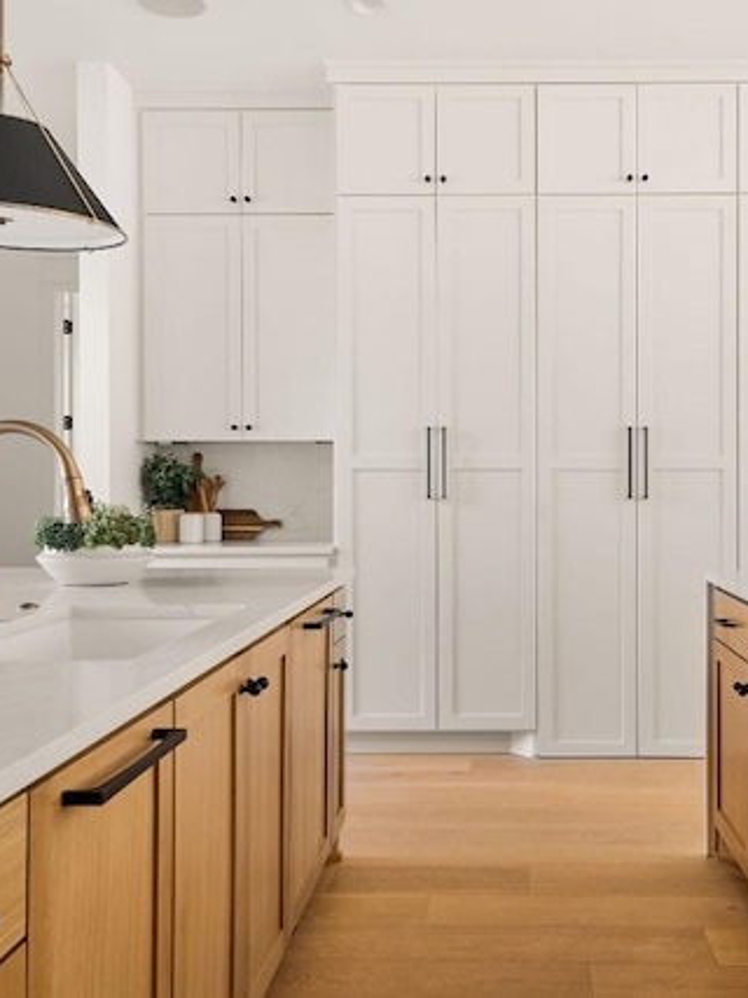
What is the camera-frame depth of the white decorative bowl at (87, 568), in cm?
227.0
